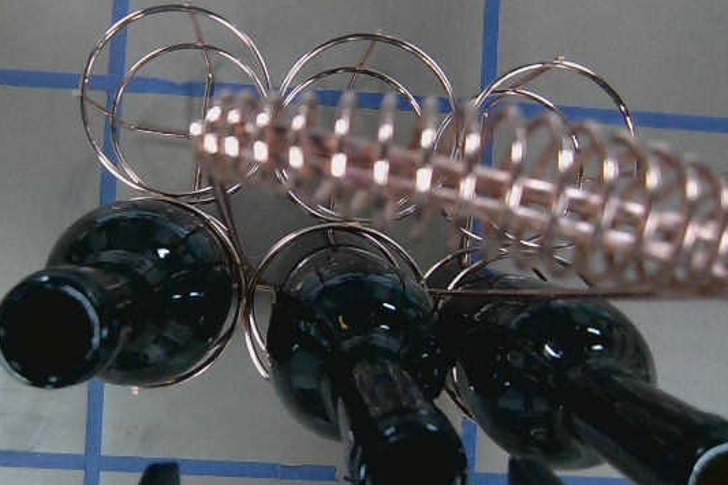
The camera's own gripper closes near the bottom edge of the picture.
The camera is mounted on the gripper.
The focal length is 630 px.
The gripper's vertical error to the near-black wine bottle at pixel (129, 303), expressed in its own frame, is 40 mm up.
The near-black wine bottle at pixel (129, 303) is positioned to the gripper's left.
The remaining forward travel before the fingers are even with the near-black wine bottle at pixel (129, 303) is 32 mm.
